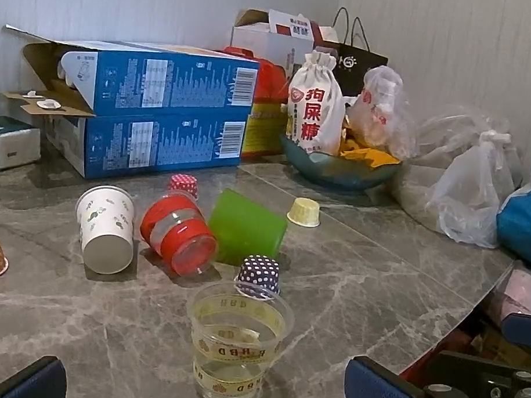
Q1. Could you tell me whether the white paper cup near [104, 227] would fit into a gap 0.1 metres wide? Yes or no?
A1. yes

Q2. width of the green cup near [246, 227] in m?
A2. 0.085 metres

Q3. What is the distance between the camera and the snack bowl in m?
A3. 0.714 metres

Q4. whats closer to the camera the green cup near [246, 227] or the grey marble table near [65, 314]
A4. the grey marble table

